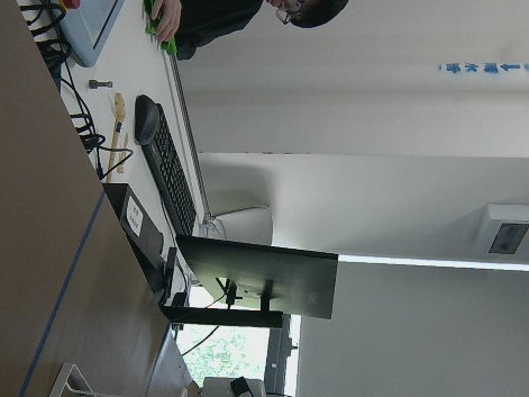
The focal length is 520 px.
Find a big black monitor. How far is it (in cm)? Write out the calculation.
Position in the image: (275, 280)
Endpoints: (200, 281), (333, 296)
Apparent span = √((333 - 200)² + (296 - 281)²) = 134 px
Real span ≈ 30.9 cm
Distance = focal length × real span / apparent span = 520 × 30.9 / 134 = 119.9 cm
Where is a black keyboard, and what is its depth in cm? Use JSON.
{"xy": [160, 153], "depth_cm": 124.9}
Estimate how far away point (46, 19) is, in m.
0.770
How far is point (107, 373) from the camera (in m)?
0.813
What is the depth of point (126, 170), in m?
1.104
